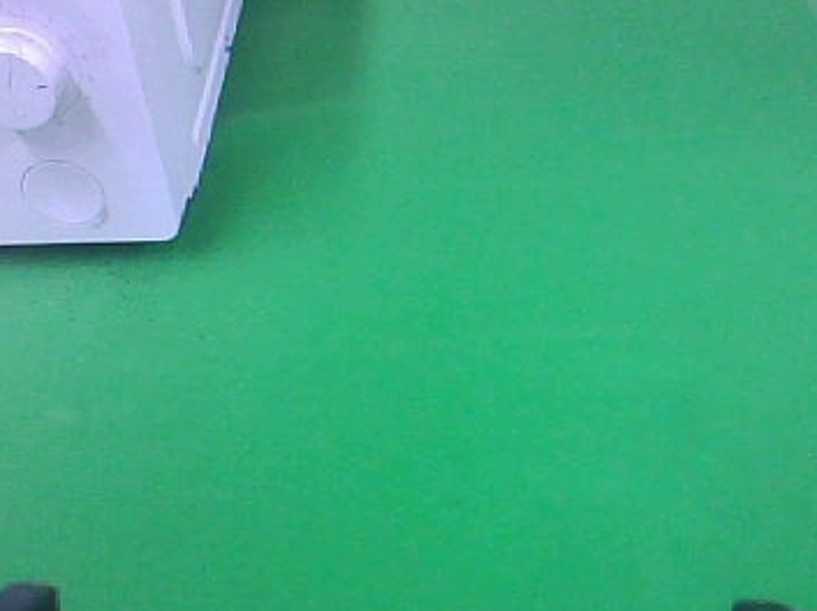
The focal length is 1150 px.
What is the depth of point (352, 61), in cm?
63.4
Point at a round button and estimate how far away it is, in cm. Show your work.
Location: (63, 193)
Edges: (21, 193), (102, 193)
Span in the image = 102 − 21 = 81 px
True span ≈ 3.5 cm
Depth = focal length × true span ÷ span in the image = 1150 × 3.5 ÷ 81 = 49.7 cm
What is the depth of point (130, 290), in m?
0.524
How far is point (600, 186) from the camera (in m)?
0.547
